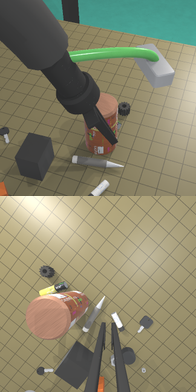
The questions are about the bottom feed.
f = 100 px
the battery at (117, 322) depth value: 0.245 meters.
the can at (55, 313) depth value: 0.148 meters.
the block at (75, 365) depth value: 0.218 meters.
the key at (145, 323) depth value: 0.246 meters.
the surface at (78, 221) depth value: 0.252 meters.
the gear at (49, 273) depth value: 0.253 meters.
